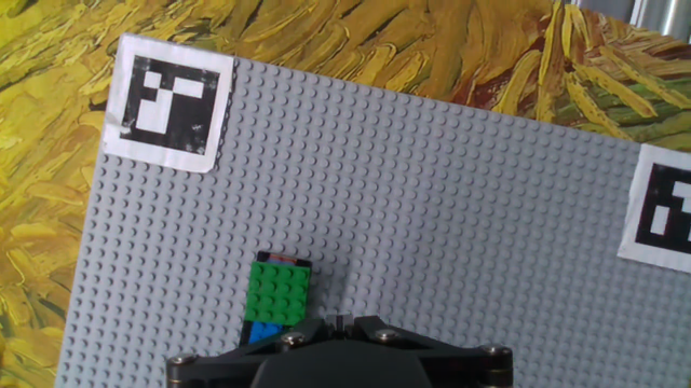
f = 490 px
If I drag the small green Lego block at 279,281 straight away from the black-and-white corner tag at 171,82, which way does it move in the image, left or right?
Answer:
Right
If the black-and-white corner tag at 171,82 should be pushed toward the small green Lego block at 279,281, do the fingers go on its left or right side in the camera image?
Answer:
Left
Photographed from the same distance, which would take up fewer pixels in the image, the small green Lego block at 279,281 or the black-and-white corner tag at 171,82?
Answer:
The small green Lego block
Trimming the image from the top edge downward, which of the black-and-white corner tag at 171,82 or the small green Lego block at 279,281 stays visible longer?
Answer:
The small green Lego block
